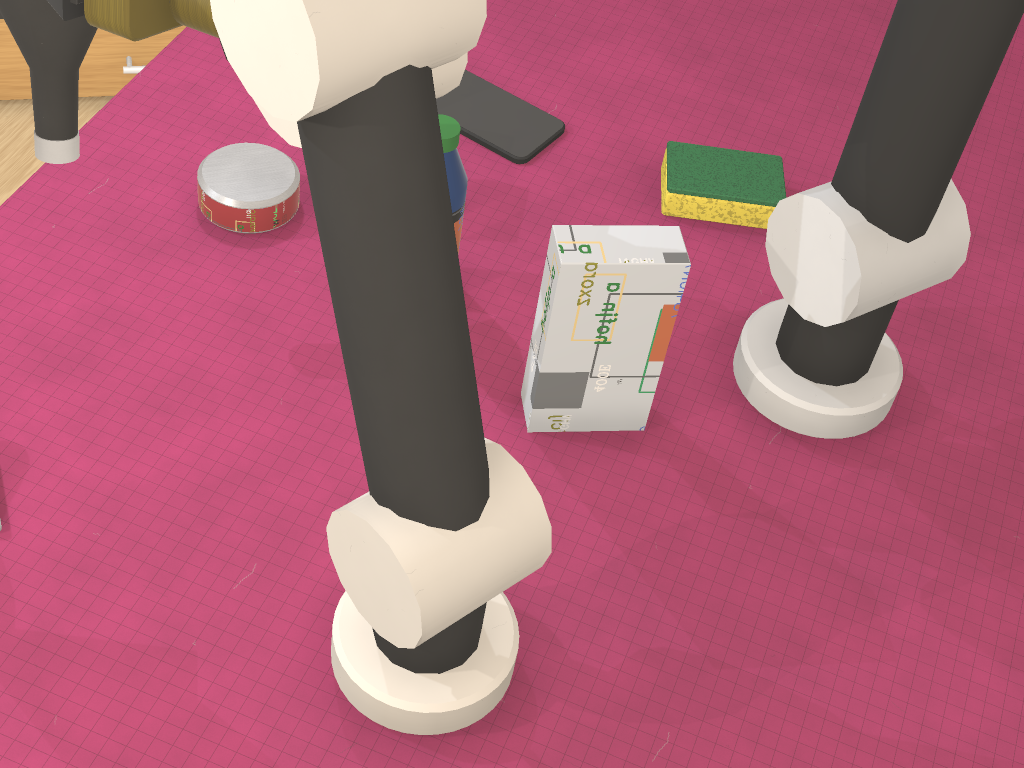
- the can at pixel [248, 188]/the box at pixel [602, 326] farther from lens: the can
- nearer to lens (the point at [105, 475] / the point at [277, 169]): the point at [105, 475]
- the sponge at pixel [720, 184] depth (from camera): 1.3 metres
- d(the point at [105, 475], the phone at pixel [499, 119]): 0.5 metres
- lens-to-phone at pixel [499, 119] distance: 1.4 metres
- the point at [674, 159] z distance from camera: 1.3 metres
